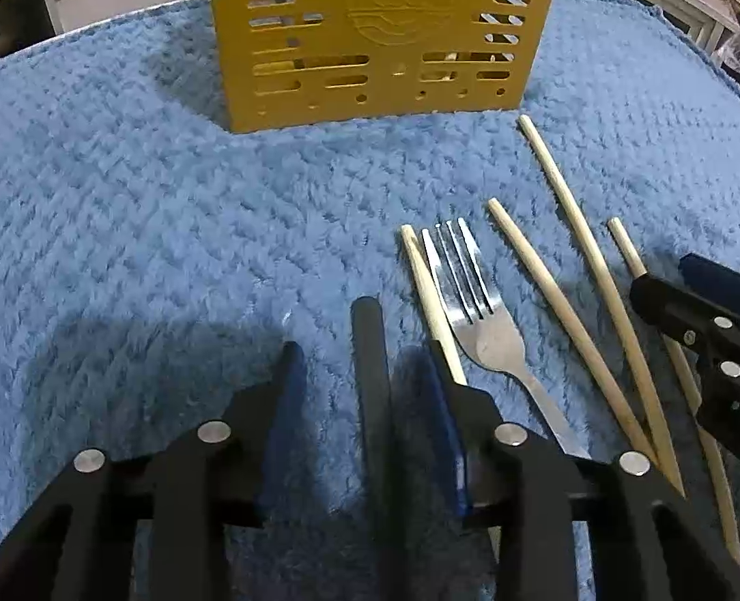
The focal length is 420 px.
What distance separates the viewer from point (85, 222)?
14.5 centimetres

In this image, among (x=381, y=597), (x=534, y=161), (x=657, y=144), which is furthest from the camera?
(x=657, y=144)

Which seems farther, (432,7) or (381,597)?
(432,7)

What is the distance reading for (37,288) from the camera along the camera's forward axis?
0.128 meters

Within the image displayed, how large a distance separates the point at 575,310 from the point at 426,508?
0.289 ft

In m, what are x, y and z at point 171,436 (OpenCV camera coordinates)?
(-0.058, 0.042, 0.111)

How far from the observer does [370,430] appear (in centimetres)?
11.9

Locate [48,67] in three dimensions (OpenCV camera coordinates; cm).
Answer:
(-23.8, -16.3, 20.6)

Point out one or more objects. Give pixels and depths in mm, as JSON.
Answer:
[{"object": "fluffy blue towel", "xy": [54, 227], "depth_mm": 142}, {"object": "dark grey rod-like handle", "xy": [372, 363], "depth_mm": 129}]

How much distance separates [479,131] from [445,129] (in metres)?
0.018

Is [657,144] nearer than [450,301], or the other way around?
[450,301]

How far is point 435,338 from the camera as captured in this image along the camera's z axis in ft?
0.434

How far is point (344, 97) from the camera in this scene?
6.87 inches

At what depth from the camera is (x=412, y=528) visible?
0.347 feet

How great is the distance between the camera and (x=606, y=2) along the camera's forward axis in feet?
1.096

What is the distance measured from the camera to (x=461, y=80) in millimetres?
179

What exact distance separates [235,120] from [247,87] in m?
0.018

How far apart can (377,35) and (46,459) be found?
202 mm
